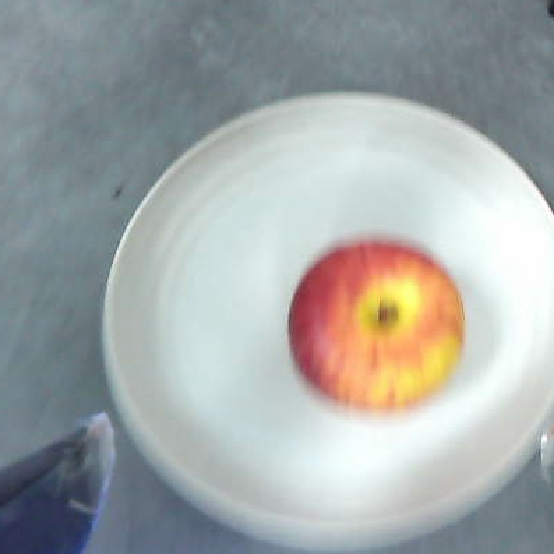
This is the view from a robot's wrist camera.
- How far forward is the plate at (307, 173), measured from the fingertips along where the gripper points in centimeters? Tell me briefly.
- Around 20.2 centimeters forward.
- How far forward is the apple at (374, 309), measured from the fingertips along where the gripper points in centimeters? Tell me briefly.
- Around 9.3 centimeters forward.
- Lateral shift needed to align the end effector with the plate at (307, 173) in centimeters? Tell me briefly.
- Looks like 1.2 centimeters to the left.
